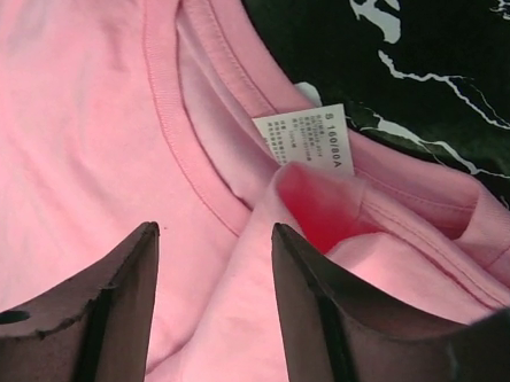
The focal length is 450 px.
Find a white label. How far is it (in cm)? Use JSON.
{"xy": [310, 137], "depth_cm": 18.9}
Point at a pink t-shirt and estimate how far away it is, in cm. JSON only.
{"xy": [80, 37], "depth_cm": 24.5}
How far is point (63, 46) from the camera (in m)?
0.256
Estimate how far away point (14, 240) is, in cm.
38.2
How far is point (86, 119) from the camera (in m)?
0.268
